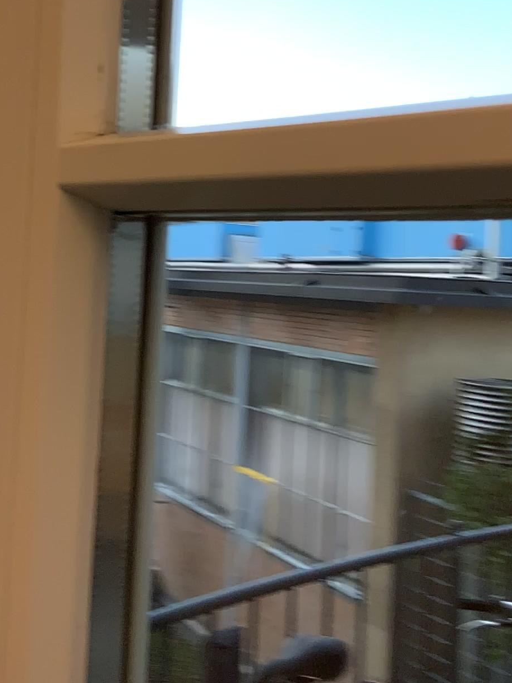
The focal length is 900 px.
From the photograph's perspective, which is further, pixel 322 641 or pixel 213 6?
pixel 322 641

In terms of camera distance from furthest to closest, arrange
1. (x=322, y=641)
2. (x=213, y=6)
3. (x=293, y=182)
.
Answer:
(x=322, y=641) > (x=213, y=6) > (x=293, y=182)

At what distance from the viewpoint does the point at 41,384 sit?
1.15ft

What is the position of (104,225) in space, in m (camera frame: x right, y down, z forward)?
(-0.06, -0.05, 0.36)

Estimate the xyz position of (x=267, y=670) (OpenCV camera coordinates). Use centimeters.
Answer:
(1, 33, 93)

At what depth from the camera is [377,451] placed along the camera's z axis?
3.79 feet

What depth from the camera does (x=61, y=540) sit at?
36cm

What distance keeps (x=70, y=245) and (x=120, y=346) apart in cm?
5

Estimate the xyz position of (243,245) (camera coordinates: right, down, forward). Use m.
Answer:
(-0.01, -0.09, 0.85)

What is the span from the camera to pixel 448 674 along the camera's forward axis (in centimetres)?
134

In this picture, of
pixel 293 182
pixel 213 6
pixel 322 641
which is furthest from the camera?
pixel 322 641

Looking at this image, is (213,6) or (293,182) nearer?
(293,182)

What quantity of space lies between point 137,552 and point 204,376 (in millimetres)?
422

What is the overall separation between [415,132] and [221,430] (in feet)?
1.99

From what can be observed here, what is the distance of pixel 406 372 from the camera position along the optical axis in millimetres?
1195

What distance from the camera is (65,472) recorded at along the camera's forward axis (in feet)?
1.18

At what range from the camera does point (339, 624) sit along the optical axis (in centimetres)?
110

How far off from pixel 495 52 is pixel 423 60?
0.83 feet

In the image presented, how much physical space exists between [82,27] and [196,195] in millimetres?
97

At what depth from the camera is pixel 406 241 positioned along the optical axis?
4.04 feet

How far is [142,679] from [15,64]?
0.28 meters

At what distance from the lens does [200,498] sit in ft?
2.71
